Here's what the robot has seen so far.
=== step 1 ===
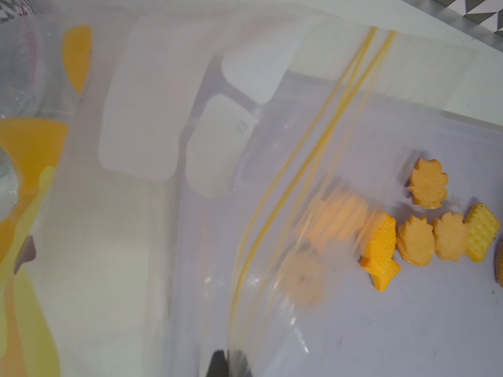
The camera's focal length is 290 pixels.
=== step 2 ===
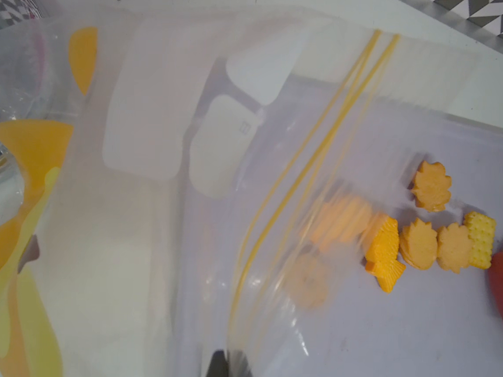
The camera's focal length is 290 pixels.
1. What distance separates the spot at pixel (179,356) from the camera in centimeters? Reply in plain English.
The z-distance from the camera to the spot at pixel (179,356) is 19.2cm.
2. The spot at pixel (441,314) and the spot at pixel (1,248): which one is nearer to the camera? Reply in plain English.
Of the spot at pixel (441,314) and the spot at pixel (1,248), the one in front from the camera's view is the spot at pixel (1,248).
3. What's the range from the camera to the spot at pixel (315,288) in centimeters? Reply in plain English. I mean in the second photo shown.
The camera sees the spot at pixel (315,288) at a depth of 25.0cm.
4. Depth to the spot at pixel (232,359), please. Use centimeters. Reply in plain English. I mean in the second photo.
In camera coordinates, the spot at pixel (232,359) has a depth of 8.8cm.
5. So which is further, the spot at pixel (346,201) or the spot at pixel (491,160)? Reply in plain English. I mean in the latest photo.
Ranking the spot at pixel (346,201) and the spot at pixel (491,160) by depth, the farther comes out as the spot at pixel (491,160).
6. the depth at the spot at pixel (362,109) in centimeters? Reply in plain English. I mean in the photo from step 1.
From the lens, the spot at pixel (362,109) is about 29.7cm away.
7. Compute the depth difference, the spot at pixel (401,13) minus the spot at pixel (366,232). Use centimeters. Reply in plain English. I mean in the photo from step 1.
The distance from the camera to the spot at pixel (401,13) exceeds that to the spot at pixel (366,232) by 5.5cm.
